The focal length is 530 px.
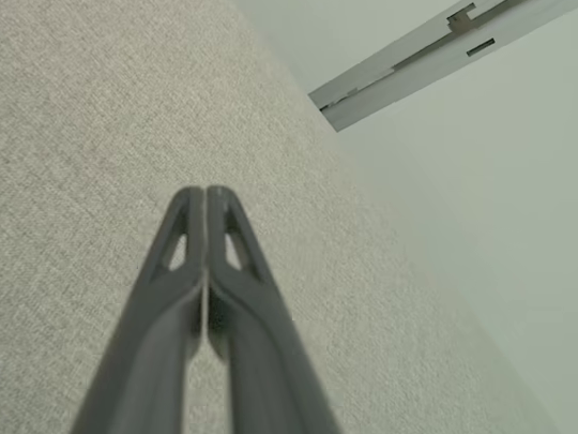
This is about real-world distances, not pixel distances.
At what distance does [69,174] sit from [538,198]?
0.792 meters

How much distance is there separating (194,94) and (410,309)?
0.758 ft

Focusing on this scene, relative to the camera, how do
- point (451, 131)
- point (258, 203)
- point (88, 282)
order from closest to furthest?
point (88, 282)
point (258, 203)
point (451, 131)

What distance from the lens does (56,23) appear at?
20.7 centimetres

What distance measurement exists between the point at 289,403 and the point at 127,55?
0.218 metres

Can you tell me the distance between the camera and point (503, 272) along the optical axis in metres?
0.936

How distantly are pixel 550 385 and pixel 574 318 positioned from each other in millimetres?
189

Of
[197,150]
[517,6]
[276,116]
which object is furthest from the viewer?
[517,6]

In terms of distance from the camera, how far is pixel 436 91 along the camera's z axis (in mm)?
747

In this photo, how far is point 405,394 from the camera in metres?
0.338

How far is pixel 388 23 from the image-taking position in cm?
68.7

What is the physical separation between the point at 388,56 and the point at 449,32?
7.8 centimetres

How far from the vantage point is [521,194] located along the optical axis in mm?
837

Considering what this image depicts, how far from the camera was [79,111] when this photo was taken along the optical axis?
20.0 centimetres

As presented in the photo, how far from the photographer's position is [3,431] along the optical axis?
0.454 ft

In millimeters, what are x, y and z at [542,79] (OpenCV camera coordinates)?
(324, -179, 721)

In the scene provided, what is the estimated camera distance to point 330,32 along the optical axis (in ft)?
2.300

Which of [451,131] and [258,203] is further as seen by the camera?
[451,131]

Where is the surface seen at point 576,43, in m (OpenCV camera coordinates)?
(0.351, -0.216, 0.688)

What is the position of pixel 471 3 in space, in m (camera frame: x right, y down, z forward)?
(0.221, -0.261, 0.660)

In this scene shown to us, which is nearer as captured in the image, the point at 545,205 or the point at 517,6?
the point at 517,6

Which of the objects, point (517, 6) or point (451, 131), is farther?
point (451, 131)

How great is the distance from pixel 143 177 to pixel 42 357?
0.090 meters
